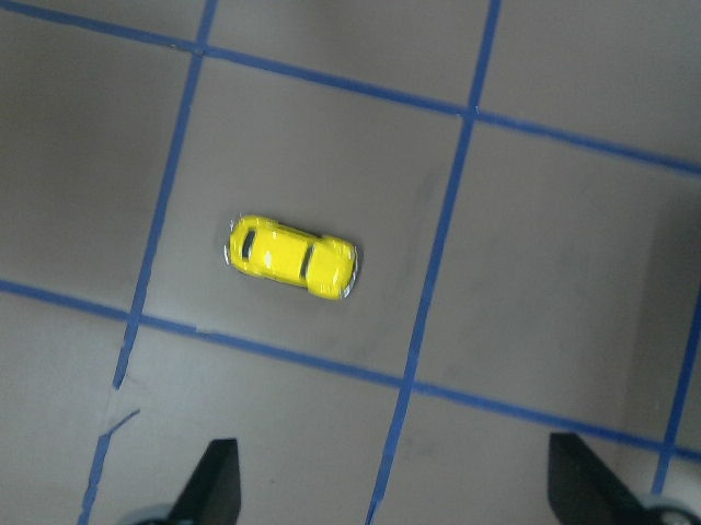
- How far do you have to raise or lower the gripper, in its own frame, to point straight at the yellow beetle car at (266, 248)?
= up 4.6 cm
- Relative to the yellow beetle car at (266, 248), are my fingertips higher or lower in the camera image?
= lower
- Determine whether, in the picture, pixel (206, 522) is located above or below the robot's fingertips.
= below
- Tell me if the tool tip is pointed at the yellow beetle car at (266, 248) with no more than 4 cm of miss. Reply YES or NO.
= NO
